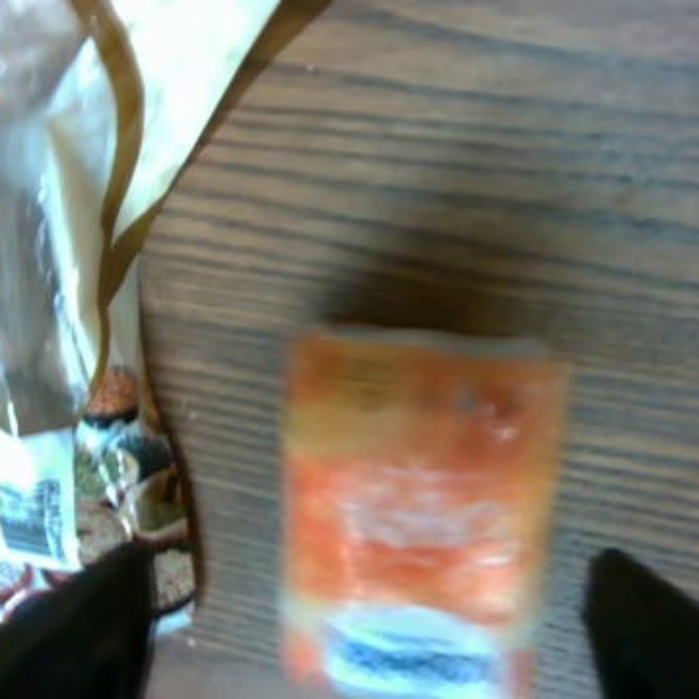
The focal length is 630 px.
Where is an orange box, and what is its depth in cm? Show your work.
Pixel: (424, 439)
Edges: (286, 508), (548, 521)
Size in the image = √((548 − 286)² + (521 − 508)²) = 262 px
Physical size ≈ 5.5 cm
Distance = focal length × physical size ÷ size in the image = 630 × 5.5 ÷ 262 = 13.2 cm
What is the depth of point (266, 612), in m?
0.163
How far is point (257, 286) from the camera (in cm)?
14.9
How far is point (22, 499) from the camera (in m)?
0.137
